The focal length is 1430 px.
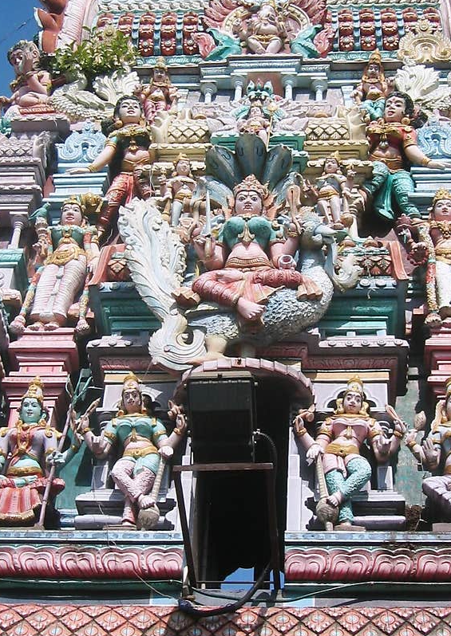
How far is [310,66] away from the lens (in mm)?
18640

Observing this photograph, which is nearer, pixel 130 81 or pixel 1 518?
pixel 1 518

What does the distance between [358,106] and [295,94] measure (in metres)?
1.34

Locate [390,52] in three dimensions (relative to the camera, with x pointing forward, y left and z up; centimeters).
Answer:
(1914, -223, 359)

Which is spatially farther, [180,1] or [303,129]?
[180,1]

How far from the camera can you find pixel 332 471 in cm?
1277

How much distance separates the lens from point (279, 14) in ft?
64.2

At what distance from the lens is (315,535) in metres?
11.9

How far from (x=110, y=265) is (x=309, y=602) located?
202 inches

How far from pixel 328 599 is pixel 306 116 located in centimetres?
763

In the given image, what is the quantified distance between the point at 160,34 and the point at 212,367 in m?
7.94

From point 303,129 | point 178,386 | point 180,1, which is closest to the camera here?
point 178,386

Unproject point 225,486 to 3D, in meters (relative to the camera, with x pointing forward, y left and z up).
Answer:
(14.26, 0.00, -1.68)

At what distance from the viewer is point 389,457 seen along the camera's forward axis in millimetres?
13051

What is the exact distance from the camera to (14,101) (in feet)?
59.1

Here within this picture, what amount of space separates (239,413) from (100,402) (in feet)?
9.68

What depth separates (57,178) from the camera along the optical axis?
16829 millimetres

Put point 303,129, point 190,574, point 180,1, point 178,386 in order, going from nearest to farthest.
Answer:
1. point 190,574
2. point 178,386
3. point 303,129
4. point 180,1

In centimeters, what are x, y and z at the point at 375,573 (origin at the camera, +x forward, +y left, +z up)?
(1147, -120, -205)

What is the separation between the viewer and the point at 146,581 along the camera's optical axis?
1175 centimetres

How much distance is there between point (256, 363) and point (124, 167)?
14.5 feet

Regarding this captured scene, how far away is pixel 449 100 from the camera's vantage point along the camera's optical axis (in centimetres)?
1748

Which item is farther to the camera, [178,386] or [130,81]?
[130,81]
